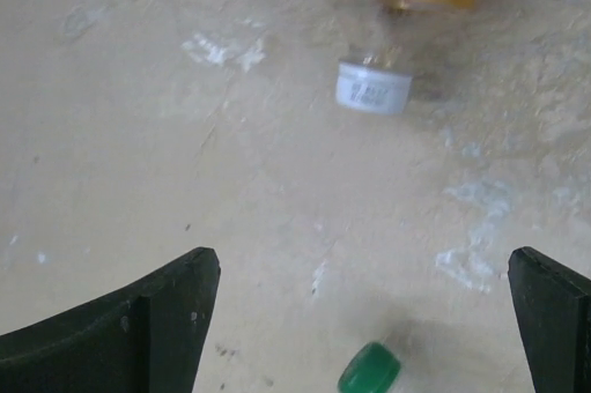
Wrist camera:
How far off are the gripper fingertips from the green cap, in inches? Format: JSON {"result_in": 4}
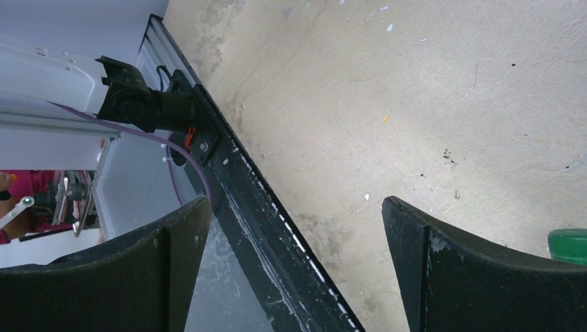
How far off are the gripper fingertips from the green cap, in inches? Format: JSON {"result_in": 6}
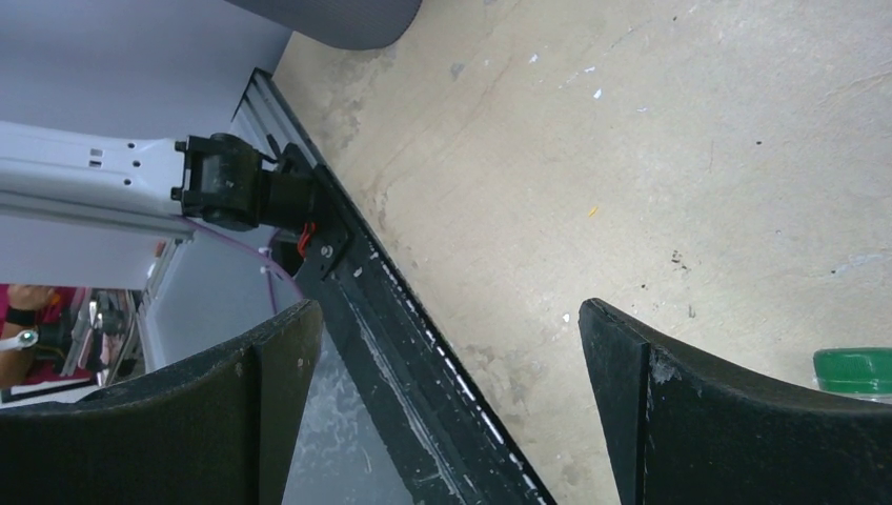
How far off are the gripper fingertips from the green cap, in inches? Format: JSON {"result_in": 7}
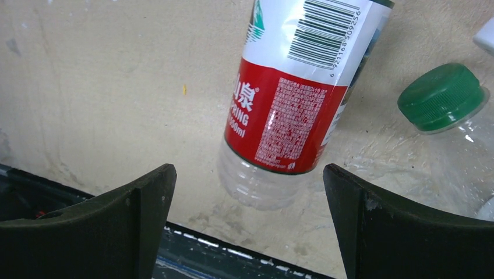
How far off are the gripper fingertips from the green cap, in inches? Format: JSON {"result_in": 4}
